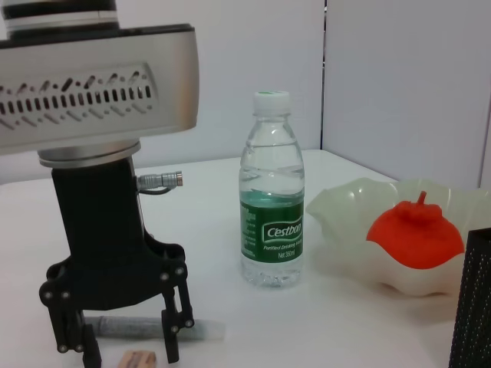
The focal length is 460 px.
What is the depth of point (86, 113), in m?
0.218
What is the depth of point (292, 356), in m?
0.342
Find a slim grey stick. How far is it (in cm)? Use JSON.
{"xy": [196, 330], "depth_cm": 36.3}
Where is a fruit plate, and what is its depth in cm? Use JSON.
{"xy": [345, 222], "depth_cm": 51.6}
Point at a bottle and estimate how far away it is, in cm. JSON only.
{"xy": [272, 199], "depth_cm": 40.2}
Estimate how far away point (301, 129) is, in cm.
92.3
